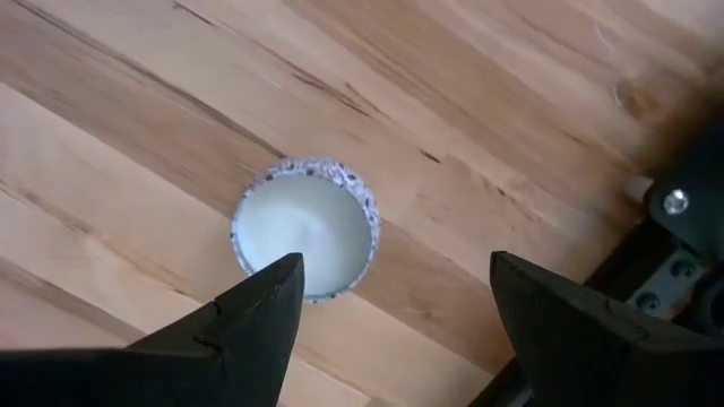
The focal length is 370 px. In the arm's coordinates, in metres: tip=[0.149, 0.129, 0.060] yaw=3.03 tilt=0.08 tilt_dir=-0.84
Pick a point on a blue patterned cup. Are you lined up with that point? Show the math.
Blue patterned cup: at (306, 214)
Spot straight below the gripper: (400, 195)
Gap right in the picture ≈ -0.038 m
Gap up in the picture ≈ 0.002 m
Picture right, in the arm's axes = (cos(yaw), sin(yaw)) = (cos(3.03), sin(3.03)) = (-0.994, 0.111)
Picture up, in the arm's axes = (-sin(yaw), cos(yaw)) = (-0.111, -0.994)
Move = gap right × picture right + gap up × picture up = -0.038 × (-0.994, 0.111) + 0.002 × (-0.111, -0.994) = (0.038, -0.006) m
Target = tip + move = (0.149, 0.129) + (0.038, -0.006) = (0.187, 0.123) m
Length of the move = √(0.038² + (-0.006)²) = 0.038 m
Lined up (within 0.02 m)? 0.038 ≥ 0.02, so no
